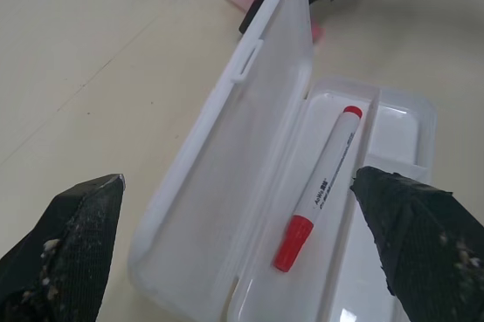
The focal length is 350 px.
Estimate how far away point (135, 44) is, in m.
0.32
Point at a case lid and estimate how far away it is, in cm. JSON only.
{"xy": [242, 127], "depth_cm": 18.0}
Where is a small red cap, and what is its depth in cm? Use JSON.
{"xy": [300, 227], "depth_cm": 20.1}
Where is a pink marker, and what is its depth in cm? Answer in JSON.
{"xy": [315, 193], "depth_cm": 21.3}
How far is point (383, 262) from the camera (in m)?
0.09
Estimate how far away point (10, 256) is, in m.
0.06
